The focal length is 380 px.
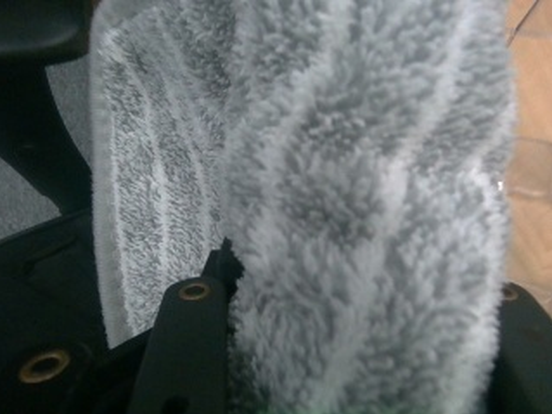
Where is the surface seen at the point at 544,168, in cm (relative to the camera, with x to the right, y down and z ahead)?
(17.6, -2.5, 23.8)

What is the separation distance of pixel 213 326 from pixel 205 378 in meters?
0.013

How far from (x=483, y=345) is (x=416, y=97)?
42 mm

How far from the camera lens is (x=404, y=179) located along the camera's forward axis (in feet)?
0.207

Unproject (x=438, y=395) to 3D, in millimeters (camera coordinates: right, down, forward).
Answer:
(26, 30, 58)

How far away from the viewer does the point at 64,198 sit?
1.484 ft

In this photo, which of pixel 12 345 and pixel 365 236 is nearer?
pixel 365 236

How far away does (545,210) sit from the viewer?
23.0cm

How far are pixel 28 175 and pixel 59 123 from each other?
8.3 cm

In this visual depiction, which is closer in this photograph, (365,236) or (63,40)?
(365,236)

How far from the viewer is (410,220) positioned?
62 mm

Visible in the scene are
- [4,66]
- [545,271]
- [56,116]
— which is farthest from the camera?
[56,116]

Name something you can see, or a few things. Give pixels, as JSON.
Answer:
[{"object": "towel", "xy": [340, 189]}]

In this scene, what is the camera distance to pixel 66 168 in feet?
1.329

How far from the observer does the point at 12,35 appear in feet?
0.807

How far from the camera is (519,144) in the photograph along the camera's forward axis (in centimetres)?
24.5

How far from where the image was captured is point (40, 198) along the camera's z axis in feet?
3.068

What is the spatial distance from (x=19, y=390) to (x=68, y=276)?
0.294 meters
